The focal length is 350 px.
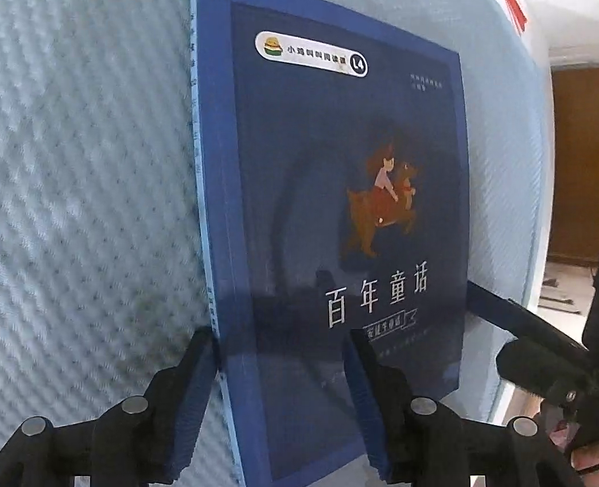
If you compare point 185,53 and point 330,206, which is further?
point 330,206

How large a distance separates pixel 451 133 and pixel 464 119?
2.1 centimetres

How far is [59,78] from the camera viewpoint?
7.4cm

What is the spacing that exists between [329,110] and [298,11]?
0.143ft

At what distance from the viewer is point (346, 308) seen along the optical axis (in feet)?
0.469

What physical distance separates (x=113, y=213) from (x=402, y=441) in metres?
0.094

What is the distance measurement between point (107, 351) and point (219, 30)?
10.8 centimetres

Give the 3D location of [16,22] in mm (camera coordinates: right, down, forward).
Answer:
(-80, -65, 61)

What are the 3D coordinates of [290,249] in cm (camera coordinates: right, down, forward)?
(-0.3, 0.2, 12.5)

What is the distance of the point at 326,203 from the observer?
5.22 inches

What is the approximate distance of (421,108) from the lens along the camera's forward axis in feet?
0.542

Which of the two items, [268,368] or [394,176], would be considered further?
[394,176]

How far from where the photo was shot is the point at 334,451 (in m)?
0.149

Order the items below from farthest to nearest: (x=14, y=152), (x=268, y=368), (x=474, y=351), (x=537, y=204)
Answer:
(x=537, y=204) > (x=474, y=351) > (x=268, y=368) > (x=14, y=152)

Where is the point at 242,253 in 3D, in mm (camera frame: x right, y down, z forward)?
(-18, 3, 114)

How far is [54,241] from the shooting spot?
0.078 meters

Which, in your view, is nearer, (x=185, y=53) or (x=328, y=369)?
(x=185, y=53)

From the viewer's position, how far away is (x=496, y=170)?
0.760 feet

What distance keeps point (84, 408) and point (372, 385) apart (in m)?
0.085

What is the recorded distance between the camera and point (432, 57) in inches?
6.74

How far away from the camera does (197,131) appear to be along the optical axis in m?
0.101

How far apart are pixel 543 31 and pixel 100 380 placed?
659mm

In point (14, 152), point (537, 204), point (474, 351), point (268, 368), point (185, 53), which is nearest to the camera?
point (14, 152)
